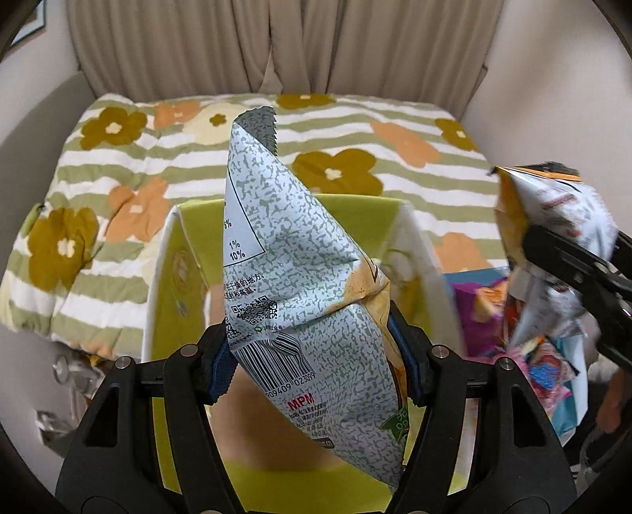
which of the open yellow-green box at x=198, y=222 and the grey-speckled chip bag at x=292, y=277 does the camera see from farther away the open yellow-green box
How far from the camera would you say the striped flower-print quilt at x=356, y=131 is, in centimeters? 84.1 cm
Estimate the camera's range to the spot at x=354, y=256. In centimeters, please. 7.7 cm
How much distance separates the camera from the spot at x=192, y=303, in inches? 10.0 in
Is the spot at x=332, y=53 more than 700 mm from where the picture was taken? yes
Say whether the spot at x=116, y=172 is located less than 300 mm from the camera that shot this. no
